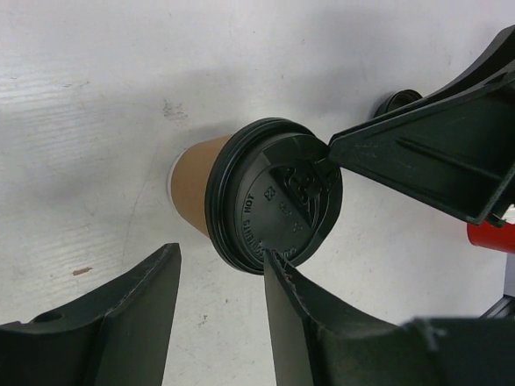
If you listed the objects in the order a Hebrew reader scans a line, which comes first, the black lid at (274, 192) or the kraft cup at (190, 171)? -> the black lid
If a plate must go to the left of both the black lid and the kraft cup in the image, which one must it go beside, the black lid or the kraft cup? -> the kraft cup
